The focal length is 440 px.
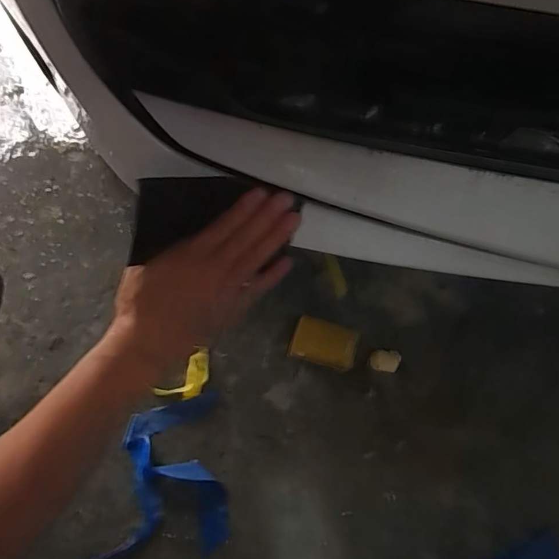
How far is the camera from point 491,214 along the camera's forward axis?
312 millimetres

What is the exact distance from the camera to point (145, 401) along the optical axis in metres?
0.528

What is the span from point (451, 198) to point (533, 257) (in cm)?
7.3

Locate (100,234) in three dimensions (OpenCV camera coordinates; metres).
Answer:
(-0.260, -0.066, 0.651)

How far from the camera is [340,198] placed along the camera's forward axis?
329 millimetres

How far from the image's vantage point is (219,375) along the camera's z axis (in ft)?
1.767

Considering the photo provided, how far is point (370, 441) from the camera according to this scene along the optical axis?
1.617 feet

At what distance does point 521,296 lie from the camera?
1.900ft

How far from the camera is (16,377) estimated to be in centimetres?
55.0

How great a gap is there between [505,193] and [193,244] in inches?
9.23

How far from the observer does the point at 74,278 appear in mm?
617

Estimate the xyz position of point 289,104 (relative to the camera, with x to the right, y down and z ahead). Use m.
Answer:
(0.006, -0.103, 0.261)

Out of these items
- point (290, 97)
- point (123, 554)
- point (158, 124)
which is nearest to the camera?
point (290, 97)

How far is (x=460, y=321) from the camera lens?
564 mm

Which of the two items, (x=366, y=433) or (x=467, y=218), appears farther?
(x=366, y=433)

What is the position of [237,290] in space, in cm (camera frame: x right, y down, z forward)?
(-3.5, 0.9, 36.8)

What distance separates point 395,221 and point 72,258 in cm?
48.7

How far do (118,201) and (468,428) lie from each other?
22.73 inches

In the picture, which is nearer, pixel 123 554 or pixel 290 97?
pixel 290 97

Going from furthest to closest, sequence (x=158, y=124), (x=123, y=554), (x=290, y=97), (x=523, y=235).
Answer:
1. (x=123, y=554)
2. (x=158, y=124)
3. (x=523, y=235)
4. (x=290, y=97)

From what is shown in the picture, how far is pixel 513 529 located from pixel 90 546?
428 mm

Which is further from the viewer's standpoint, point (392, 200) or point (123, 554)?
point (123, 554)

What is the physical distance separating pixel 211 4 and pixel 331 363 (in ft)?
1.318
